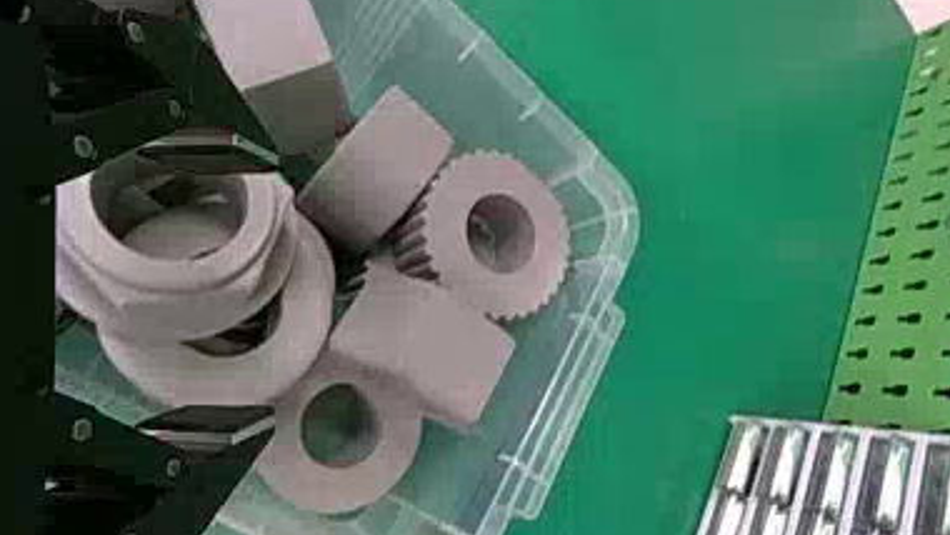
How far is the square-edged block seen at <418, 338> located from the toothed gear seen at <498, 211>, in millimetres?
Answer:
~135 millimetres
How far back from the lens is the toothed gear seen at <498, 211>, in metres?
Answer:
~0.361 metres
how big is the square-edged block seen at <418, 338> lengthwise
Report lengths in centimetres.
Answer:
~8.4 centimetres
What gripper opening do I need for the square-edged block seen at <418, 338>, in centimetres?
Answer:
~4.9 centimetres
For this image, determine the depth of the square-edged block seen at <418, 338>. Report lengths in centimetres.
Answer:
~25.5 centimetres
